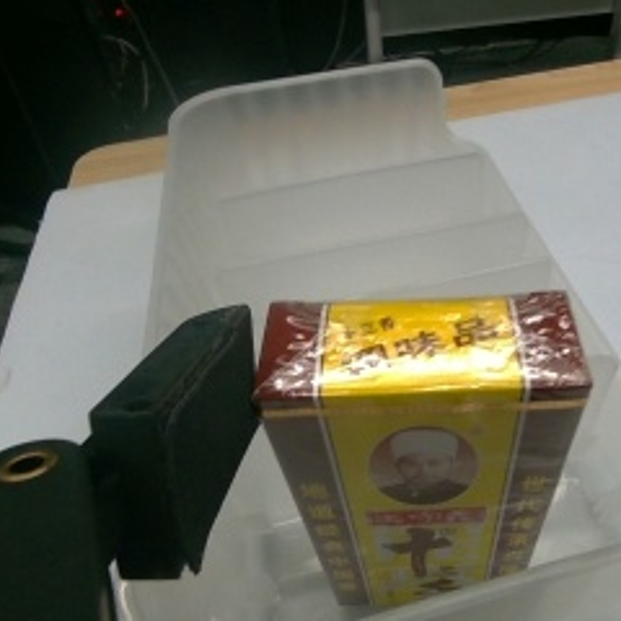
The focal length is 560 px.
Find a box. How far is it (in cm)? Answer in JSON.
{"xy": [423, 394], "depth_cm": 10.0}
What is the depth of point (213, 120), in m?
0.256
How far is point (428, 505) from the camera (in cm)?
13.0
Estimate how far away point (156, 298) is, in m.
0.165
